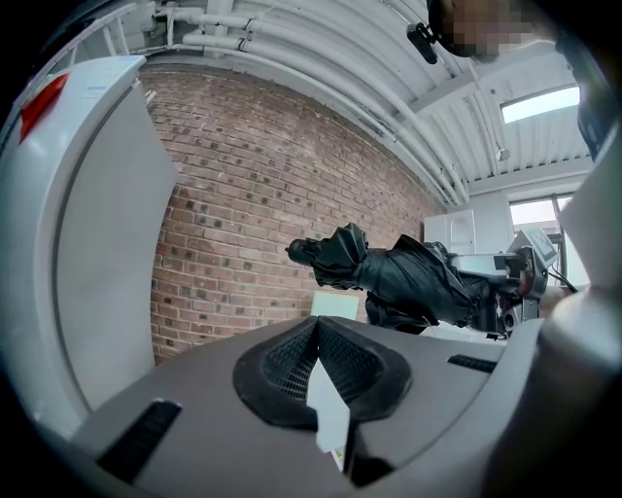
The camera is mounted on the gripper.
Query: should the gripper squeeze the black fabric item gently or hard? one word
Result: Gently
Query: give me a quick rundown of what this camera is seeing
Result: It's a wide fisheye view of an indoor space with a white ceiling lined with pipes. A black folded umbrella is held sideways in the middle, and the camera's own gripper fingers show at the bottom. Part of a person is visible at the top right, with the face blurred out.
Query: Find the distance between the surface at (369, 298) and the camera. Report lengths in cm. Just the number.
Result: 19.7
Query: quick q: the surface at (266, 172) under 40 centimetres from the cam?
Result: no
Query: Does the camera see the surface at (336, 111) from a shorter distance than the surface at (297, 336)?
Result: no
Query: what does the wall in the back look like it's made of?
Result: Reddish-brown brick
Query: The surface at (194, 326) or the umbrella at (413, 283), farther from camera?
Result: surface at (194, 326)
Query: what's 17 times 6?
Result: 17 times 6 is 102.
